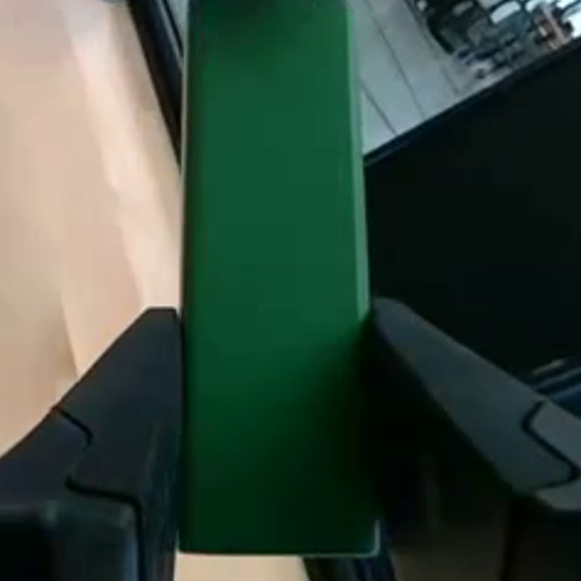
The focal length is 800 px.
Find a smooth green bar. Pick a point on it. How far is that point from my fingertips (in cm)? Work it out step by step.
Where the fingertips would meet: pixel (264, 338), depth ≈ 10.9 cm
Smooth green bar: pixel (280, 498), depth ≈ 9.4 cm
Forward = object depth − fingertip depth = 9.4 − 10.9 = -1.5 cm
Right of the fingertips ≈ 0.1 cm
Down from the fingertips ≈ 1.7 cm
Straight-line distance = √(forward² + right² + down²) = √((-1.5)² + 0.1² + 1.7²) = 2.3 cm
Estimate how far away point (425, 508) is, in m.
0.07
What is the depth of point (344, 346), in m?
0.10
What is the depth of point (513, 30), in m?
4.50
